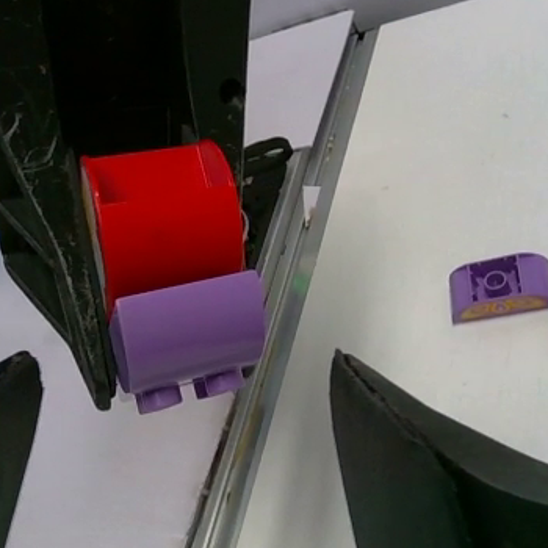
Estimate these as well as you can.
(1) If the gripper moves 3 centimetres straight forward, do its fingertips overshoot the position level with the red brick at column 165, row 223?
Solution: yes
(2) Along the camera's axes, how far is it from the purple brick at column 188, row 332 to the red brick at column 165, row 223 in each of left/right, up/down and forward/back? Measure in cm.
Solution: left by 0.5 centimetres; up by 2.4 centimetres; forward by 0.4 centimetres
